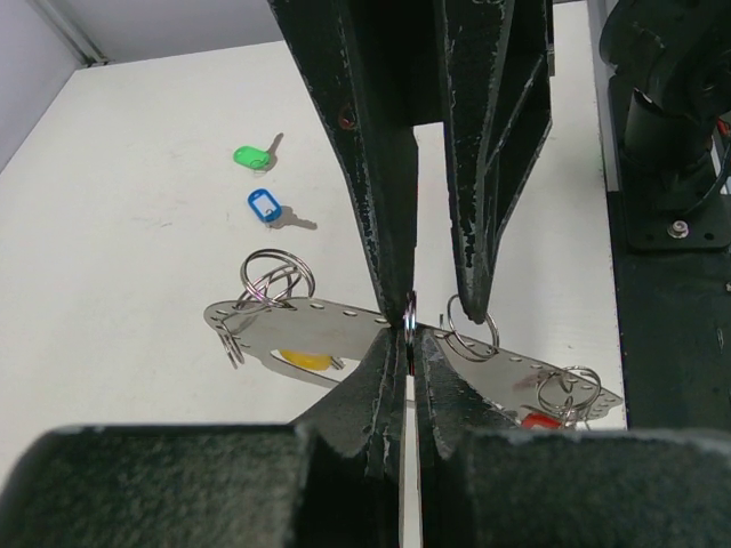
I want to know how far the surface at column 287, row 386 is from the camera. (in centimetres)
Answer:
Close to 38.0 cm.
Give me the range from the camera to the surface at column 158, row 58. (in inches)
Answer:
About 28.9 in.
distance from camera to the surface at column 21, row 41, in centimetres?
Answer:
Approximately 71.3 cm.
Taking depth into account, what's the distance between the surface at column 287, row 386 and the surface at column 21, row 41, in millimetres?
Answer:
~654 mm
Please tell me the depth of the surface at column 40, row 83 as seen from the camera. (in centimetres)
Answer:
It's about 73.4 cm away.
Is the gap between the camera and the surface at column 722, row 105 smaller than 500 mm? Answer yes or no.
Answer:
yes
